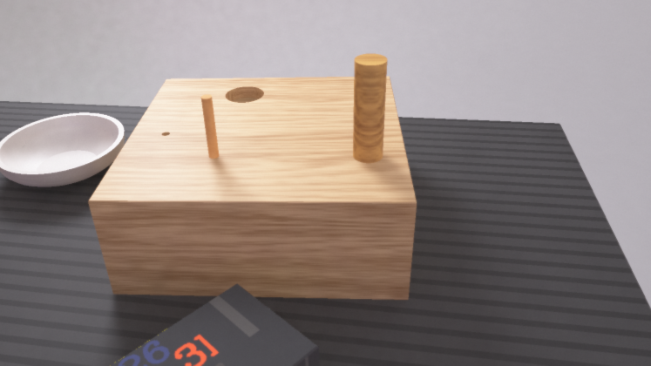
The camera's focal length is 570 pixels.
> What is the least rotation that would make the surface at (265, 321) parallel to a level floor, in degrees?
around 0°
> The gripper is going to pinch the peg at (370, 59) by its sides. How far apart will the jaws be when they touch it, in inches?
around 0.7 inches
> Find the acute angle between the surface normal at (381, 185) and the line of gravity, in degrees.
around 0°
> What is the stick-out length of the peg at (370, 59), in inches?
around 2.3 inches
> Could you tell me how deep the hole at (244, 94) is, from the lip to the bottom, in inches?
around 0.3 inches
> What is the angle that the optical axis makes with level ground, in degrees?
around 33°
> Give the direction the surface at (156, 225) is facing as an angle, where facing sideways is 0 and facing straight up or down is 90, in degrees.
around 0°
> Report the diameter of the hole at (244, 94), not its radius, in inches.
around 1.1 inches
